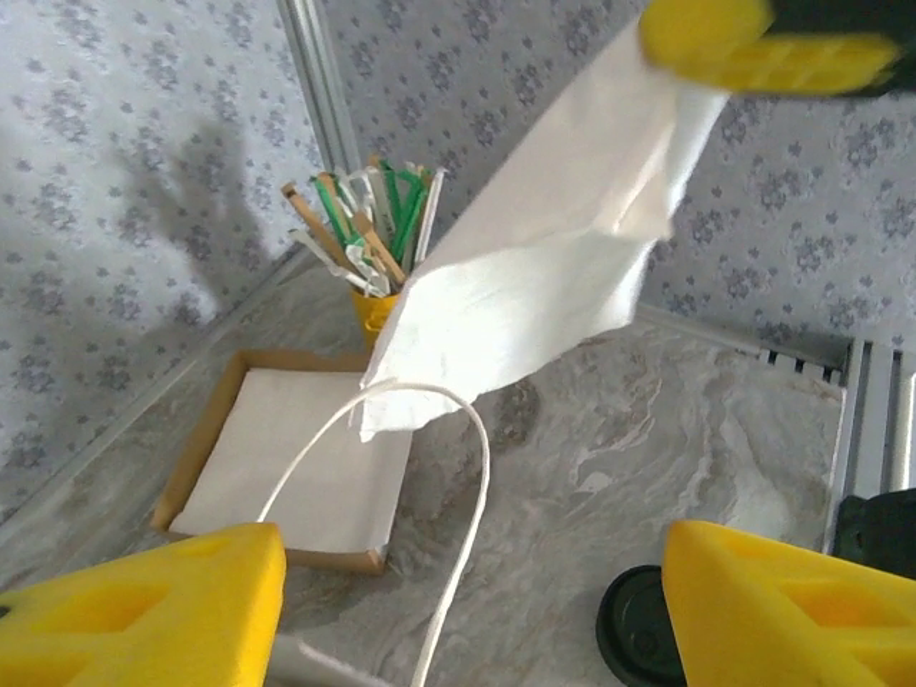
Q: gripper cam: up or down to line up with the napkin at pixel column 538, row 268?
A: Up.
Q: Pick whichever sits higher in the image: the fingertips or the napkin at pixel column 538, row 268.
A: The napkin at pixel column 538, row 268.
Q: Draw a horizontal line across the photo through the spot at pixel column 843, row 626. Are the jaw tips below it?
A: No.
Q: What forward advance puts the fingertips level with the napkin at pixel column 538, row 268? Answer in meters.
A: 0.096 metres.
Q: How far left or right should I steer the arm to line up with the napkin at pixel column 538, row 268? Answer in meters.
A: Right by 0.020 metres.
